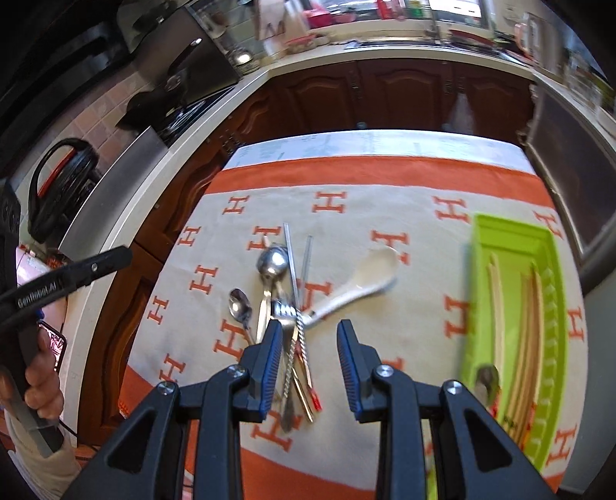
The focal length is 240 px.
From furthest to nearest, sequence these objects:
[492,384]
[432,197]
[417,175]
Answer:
[417,175], [432,197], [492,384]

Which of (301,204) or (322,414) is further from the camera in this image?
(301,204)

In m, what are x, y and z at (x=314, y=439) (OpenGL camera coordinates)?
(0.006, -0.172, -0.186)

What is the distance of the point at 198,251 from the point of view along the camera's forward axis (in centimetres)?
36.8

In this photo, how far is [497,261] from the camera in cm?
21.2

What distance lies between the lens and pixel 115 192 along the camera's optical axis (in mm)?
355

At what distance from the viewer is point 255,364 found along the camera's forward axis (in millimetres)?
86

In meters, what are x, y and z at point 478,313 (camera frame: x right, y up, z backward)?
(0.144, -0.041, -0.159)

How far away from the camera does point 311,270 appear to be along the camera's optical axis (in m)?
0.285

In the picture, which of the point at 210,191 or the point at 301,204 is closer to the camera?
the point at 301,204

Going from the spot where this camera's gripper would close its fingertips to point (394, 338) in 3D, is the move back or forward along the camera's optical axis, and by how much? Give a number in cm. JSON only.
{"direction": "forward", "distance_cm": 8.7}

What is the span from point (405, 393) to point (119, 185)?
1.868 feet

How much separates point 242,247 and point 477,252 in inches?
11.94

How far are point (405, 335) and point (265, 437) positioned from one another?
0.597ft

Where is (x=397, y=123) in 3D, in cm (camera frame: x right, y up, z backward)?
(36.7, 58.2, -79.1)

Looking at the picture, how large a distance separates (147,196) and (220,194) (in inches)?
6.39

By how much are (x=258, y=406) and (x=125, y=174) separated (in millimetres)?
545

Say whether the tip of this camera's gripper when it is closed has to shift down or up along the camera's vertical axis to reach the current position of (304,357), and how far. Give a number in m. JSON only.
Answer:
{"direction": "down", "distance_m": 0.058}

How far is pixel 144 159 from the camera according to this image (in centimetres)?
40.5

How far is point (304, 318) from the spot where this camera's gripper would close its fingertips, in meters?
0.122

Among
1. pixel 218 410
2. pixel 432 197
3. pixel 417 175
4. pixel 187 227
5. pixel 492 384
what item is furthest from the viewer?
pixel 187 227

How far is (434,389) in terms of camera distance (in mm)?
70

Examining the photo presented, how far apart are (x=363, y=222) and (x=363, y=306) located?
0.374 feet

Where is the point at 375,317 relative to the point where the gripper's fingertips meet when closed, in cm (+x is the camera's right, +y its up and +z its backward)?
(6.8, -1.8, -10.5)

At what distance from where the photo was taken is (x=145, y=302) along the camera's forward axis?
424 millimetres

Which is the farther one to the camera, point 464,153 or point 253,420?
point 464,153

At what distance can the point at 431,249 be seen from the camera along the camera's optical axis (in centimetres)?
25.1
